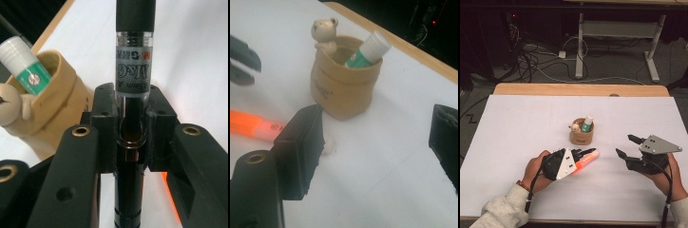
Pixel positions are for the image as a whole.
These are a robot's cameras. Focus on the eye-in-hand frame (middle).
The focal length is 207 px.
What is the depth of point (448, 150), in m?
0.09
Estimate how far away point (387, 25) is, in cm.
176.3
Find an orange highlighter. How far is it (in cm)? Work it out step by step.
Position in the image: (249, 125)
Edge pixels: (246, 137), (252, 114)
Size in pixels = √((252 − 246)² + (137 − 114)²) = 24 px
True size ≈ 2.5 cm
Distance = focal length × true size / size in pixels = 207 × 2.5 / 24 = 21.6 cm
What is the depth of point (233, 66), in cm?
16.7
